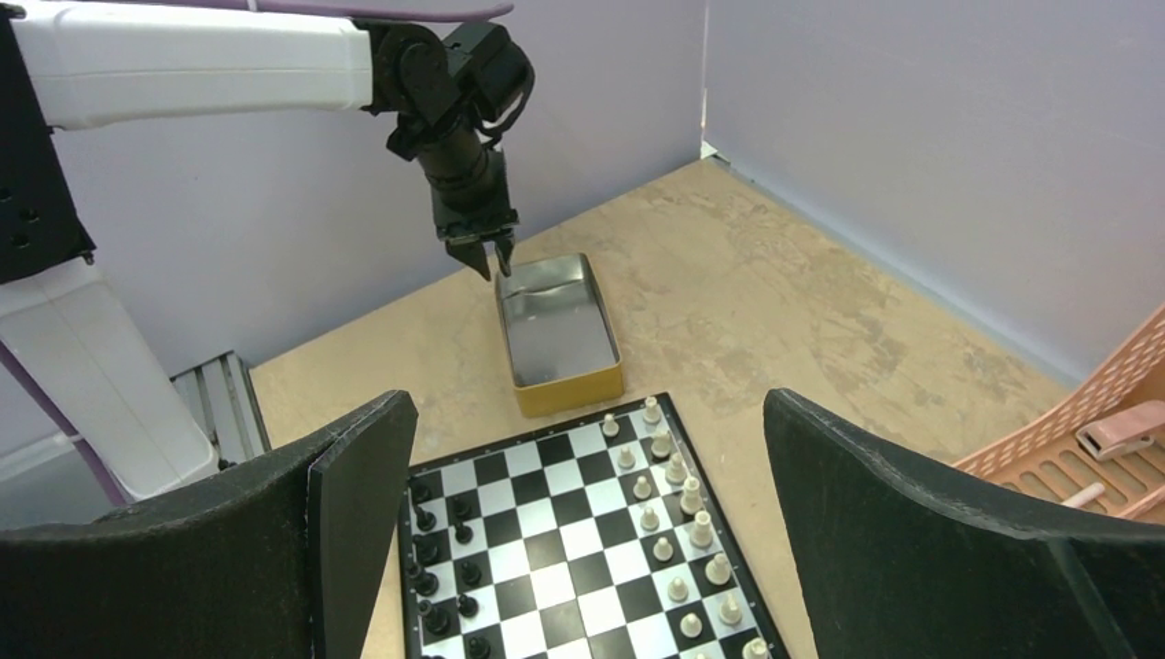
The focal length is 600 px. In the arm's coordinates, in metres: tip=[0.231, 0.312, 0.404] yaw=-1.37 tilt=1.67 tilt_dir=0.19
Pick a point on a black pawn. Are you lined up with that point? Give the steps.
Black pawn: pixel (467, 604)
Spot straight below the gripper: below the image
Gap right in the image ≈ -0.138 m
Gap up in the image ≈ 0.087 m
Image right, in the arm's axes = (cos(yaw), sin(yaw)) = (cos(-1.37), sin(-1.37)) = (0.199, -0.980)
Image up, in the arm's axes = (-sin(yaw), cos(yaw)) = (0.980, 0.199)
Move = gap right · image right + gap up · image up = -0.138 · (0.199, -0.980) + 0.087 · (0.980, 0.199) = (0.058, 0.153) m
Target = tip + move = (0.231, 0.312) + (0.058, 0.153) = (0.289, 0.465) m
Length of the move = √(0.058² + 0.153²) = 0.164 m
Lined up (within 0.02 m)? 0.164 ≥ 0.02, so no
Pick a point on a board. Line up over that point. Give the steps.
Board: pixel (568, 593)
Spot straight below the gripper: below the image
Gap right in the image ≈ -0.058 m
Gap up in the image ≈ 0.096 m
Image right, in the arm's axes = (cos(yaw), sin(yaw)) = (cos(-1.37), sin(-1.37)) = (0.199, -0.980)
Image up, in the arm's axes = (-sin(yaw), cos(yaw)) = (0.980, 0.199)
Move = gap right · image right + gap up · image up = -0.058 · (0.199, -0.980) + 0.096 · (0.980, 0.199) = (0.083, 0.076) m
Target = tip + move = (0.231, 0.312) + (0.083, 0.076) = (0.314, 0.388) m
Length of the move = √(0.083² + 0.076²) = 0.113 m
Already lined up (within 0.02 m)? 0.113 ≥ 0.02, so no
